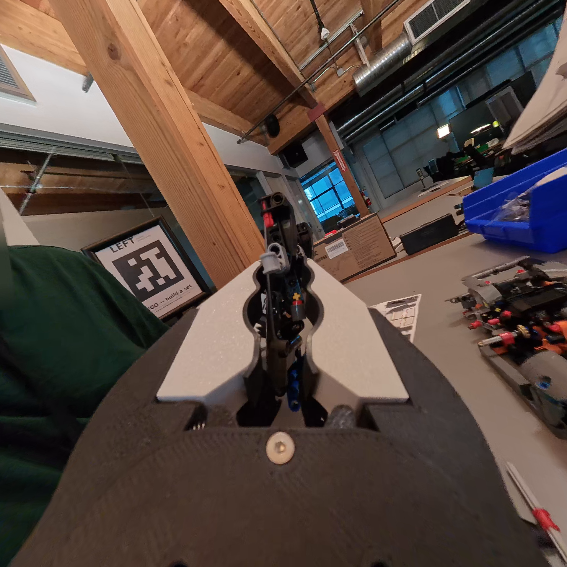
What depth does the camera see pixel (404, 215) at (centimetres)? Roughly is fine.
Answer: 155 centimetres
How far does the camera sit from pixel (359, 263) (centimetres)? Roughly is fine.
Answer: 73 centimetres
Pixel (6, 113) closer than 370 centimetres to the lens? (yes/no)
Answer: yes
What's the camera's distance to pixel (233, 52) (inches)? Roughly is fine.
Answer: 119 inches
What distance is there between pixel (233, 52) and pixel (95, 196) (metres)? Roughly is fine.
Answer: 2.76 metres
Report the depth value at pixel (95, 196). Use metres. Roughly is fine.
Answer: 3.53 metres
